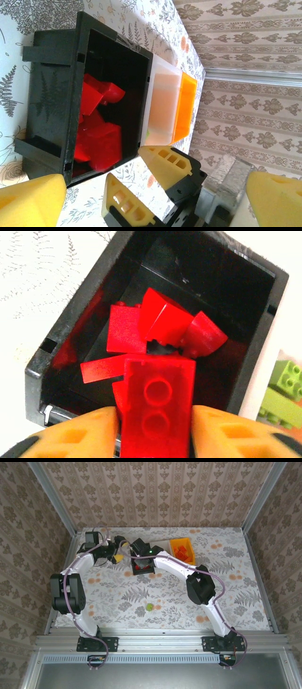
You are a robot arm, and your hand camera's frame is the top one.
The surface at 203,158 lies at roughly 84.0 centimetres from the camera.
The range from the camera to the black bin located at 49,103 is 16.7 centimetres.
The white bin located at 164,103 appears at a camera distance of 34.4 centimetres.
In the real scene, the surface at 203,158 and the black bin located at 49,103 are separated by 77.9 centimetres, point to point.
